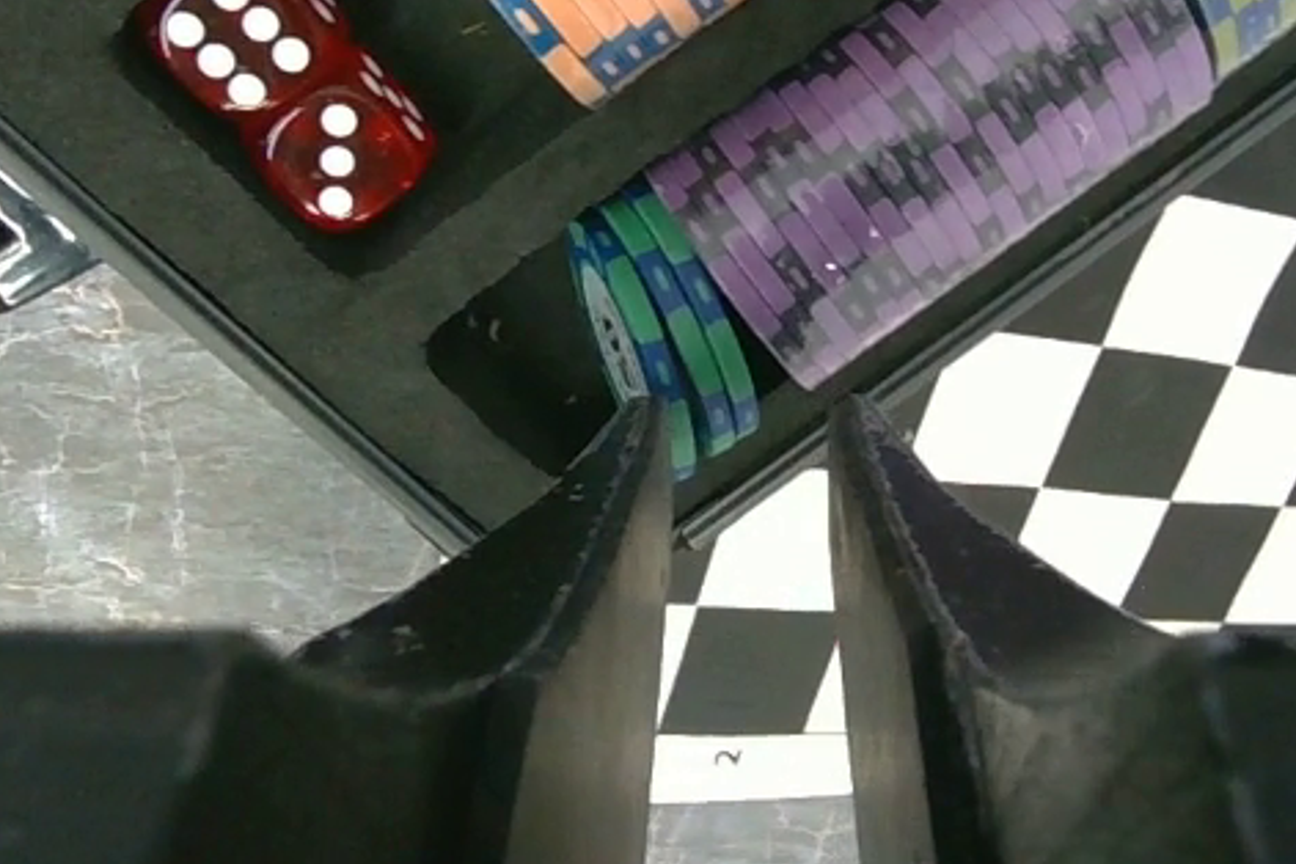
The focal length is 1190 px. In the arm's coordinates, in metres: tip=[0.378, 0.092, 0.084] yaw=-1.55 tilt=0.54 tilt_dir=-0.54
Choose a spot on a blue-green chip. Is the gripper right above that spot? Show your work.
Blue-green chip: pixel (625, 320)
Going straight down, the gripper lands at: (736, 394)
Error right in the picture ≈ -0.013 m
Error up in the picture ≈ 0.009 m
Picture right, in the arm's axes = (cos(yaw), sin(yaw)) = (cos(-1.55), sin(-1.55)) = (0.021, -1.000)
Picture up, in the arm's axes = (-sin(yaw), cos(yaw)) = (1.000, 0.021)
Move = error right · picture right + error up · picture up = -0.013 · (0.021, -1.000) + 0.009 · (1.000, 0.021) = (0.009, 0.013) m
New position = tip + move = (0.378, 0.092) + (0.009, 0.013) = (0.387, 0.105) m
Length of the move = √(0.009² + 0.013²) = 0.016 m
Lined up (within 0.02 m)? 0.016 < 0.02, so yes
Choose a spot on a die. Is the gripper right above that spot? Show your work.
Die: pixel (246, 23)
Going straight down, the gripper lands at: (736, 394)
Error right in the picture ≈ -0.053 m
Error up in the picture ≈ 0.048 m
Picture right, in the arm's axes = (cos(yaw), sin(yaw)) = (cos(-1.55), sin(-1.55)) = (0.021, -1.000)
Picture up, in the arm's axes = (-sin(yaw), cos(yaw)) = (1.000, 0.021)
Move = error right · picture right + error up · picture up = -0.053 · (0.021, -1.000) + 0.048 · (1.000, 0.021) = (0.047, 0.054) m
New position = tip + move = (0.378, 0.092) + (0.047, 0.054) = (0.425, 0.146) m
Length of the move = √(0.047² + 0.054²) = 0.072 m
Lined up (within 0.02 m)? 0.072 ≥ 0.02, so no
